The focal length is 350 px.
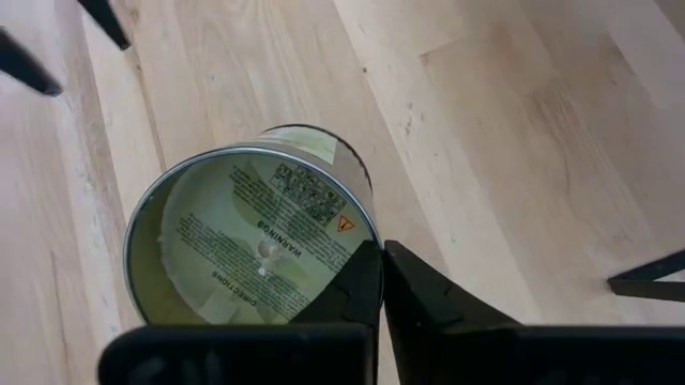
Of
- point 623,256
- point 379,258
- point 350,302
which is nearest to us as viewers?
point 350,302

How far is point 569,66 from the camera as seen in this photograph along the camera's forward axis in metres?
0.270

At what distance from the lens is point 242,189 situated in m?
0.115

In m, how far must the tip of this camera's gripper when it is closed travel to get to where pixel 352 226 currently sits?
0.014

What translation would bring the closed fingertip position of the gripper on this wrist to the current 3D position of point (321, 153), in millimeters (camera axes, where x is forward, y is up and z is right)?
(4, 32, -18)

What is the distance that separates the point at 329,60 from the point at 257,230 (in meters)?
0.221

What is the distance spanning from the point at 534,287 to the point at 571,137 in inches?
4.56

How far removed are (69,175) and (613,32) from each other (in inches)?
18.66

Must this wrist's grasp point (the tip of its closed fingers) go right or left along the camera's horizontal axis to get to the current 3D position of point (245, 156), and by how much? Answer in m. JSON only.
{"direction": "left", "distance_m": 0.043}

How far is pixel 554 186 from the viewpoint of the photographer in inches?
10.02

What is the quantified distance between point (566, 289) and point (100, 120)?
1.347 ft

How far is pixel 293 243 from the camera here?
0.119 meters

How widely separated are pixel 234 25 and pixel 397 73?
0.158 m

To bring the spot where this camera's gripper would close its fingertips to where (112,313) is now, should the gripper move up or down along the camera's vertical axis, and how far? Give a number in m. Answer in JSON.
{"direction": "down", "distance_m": 0.077}

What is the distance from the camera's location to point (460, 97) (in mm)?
276

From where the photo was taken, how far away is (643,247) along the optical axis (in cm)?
23.9

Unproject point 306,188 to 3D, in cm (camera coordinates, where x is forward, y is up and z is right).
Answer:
(11.5, 0.2, -1.2)

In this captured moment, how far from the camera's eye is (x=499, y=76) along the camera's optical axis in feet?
0.904

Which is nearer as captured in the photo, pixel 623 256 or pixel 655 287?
pixel 655 287

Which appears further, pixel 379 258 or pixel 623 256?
pixel 623 256

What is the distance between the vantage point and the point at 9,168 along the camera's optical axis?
31.8 centimetres

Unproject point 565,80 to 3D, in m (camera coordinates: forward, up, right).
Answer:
(0.268, 0.090, 0.173)

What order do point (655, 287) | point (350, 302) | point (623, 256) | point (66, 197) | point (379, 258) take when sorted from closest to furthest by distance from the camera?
point (350, 302), point (379, 258), point (655, 287), point (623, 256), point (66, 197)

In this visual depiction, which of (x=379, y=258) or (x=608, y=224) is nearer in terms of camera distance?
(x=379, y=258)

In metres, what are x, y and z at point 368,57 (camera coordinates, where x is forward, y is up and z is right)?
(0.293, 0.118, 0.021)

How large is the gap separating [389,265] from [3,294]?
371 millimetres

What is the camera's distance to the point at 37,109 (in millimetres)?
327
